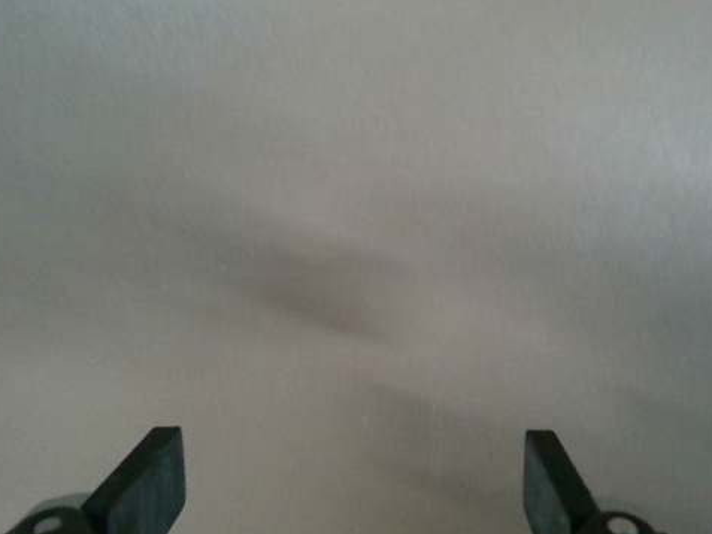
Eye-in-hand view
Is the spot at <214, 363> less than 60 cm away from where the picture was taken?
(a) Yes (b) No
a

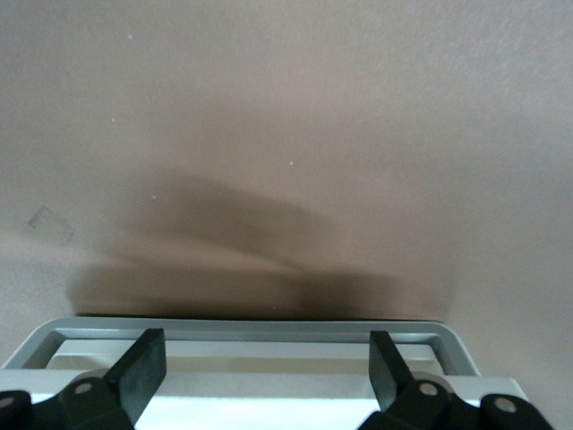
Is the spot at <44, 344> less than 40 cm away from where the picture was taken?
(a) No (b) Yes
b

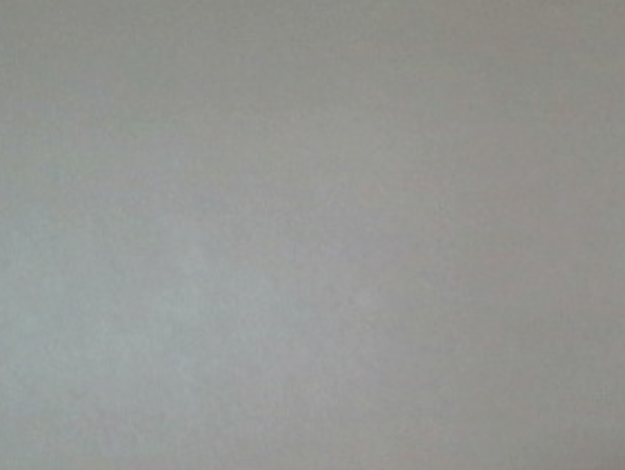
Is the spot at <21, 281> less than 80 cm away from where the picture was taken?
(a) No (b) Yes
b

